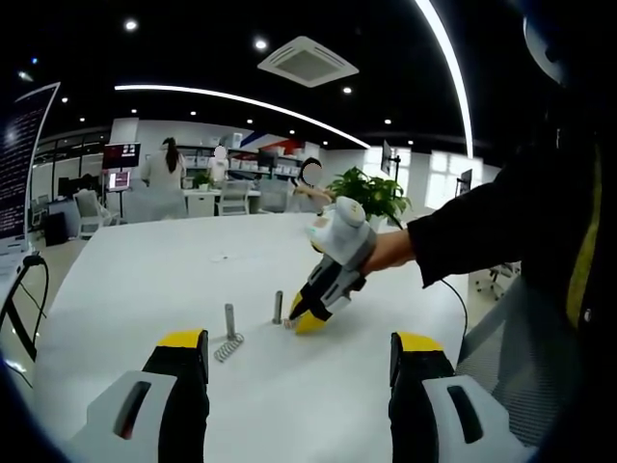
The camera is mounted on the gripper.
- the spring seen at column 228, row 348 z distance from camera: 0.236 m
- the surface at column 446, row 144 distance from the spring seen at column 228, row 348: 5.905 m
- distance camera to the surface at column 345, row 218: 0.231 m
- camera range to the surface at column 446, row 144: 3.918 m
- the surface at column 415, row 204 depth: 4.992 m
